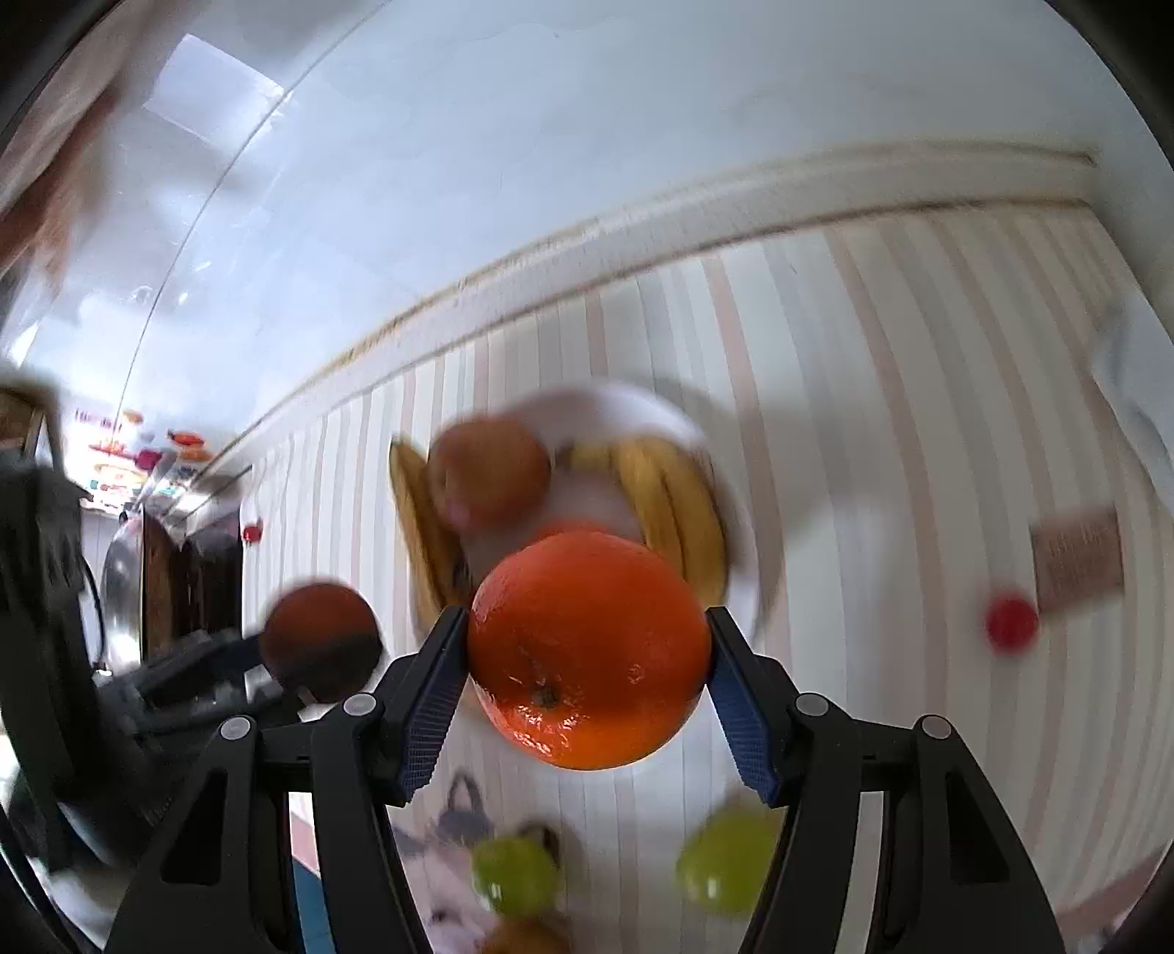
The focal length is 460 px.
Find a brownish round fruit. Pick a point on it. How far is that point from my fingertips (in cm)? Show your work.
Where the fingertips would meet: pixel (586, 623), depth ≈ 12.9 cm
Brownish round fruit: pixel (486, 465), depth ≈ 21.5 cm
Ahead = object depth - fingertip depth = 21.5 - 12.9 = 8.6 cm
Right of the fingertips ≈ -4.7 cm
Down from the fingertips ≈ -5.2 cm
Straight-line distance = sqrt(ahead^2 + right^2 + down^2) = sqrt(8.6^2 + (-4.7)^2 + (-5.2)^2) = 11.1 cm
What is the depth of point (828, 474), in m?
0.20
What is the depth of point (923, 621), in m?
0.17
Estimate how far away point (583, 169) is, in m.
0.21
